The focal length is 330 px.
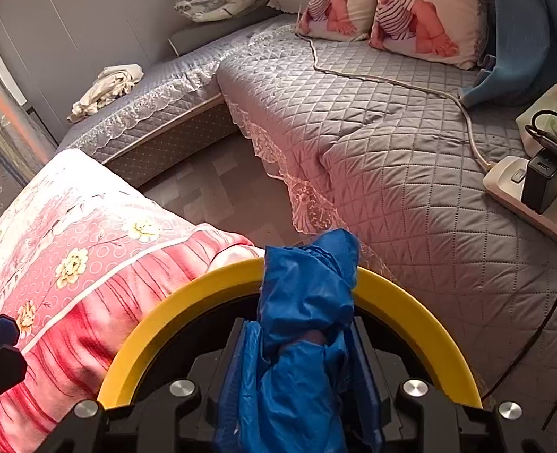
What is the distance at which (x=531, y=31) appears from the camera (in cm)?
40.4

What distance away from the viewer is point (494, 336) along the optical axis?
0.258 meters

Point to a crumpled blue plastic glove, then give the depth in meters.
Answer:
[300, 376], 0.096 meters

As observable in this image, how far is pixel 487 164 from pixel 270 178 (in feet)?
3.137

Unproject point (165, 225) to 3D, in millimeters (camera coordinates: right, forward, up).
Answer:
(-126, 350, 2)

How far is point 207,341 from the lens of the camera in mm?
260

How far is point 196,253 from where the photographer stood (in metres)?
0.305

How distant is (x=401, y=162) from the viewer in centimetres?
42.6

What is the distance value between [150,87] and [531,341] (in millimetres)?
1648

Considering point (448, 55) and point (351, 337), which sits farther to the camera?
point (448, 55)

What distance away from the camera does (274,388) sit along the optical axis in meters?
0.095

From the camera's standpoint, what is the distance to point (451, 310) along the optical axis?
0.315 meters

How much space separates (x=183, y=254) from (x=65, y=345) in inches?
5.81

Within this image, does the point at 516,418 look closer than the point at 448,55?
Yes

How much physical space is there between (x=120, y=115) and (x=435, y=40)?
50.04 inches

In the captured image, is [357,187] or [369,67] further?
[369,67]

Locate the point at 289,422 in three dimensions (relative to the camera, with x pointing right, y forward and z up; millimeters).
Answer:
(3, 88, -60)

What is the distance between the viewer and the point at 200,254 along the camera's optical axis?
0.998 feet
